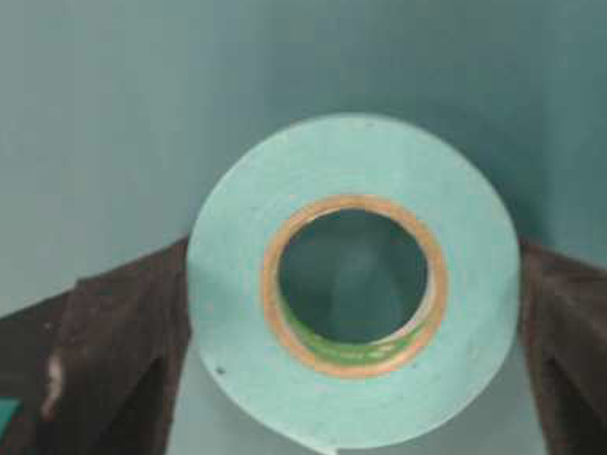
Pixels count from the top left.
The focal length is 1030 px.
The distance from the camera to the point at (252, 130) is 16.9 centimeters.
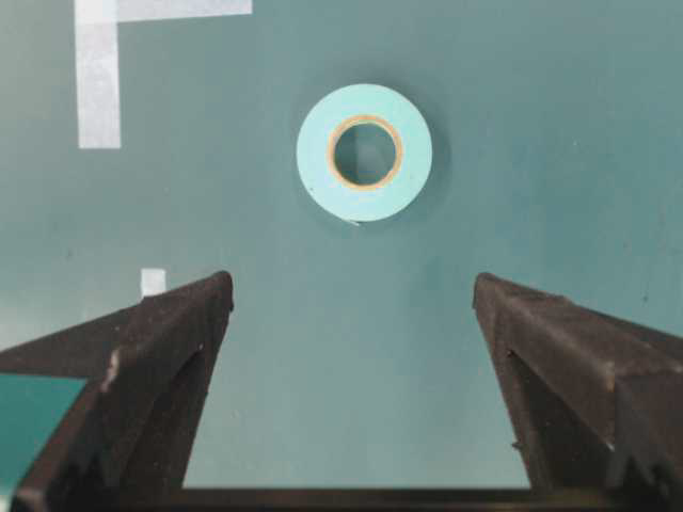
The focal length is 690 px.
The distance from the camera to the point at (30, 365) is 9.0 centimeters.
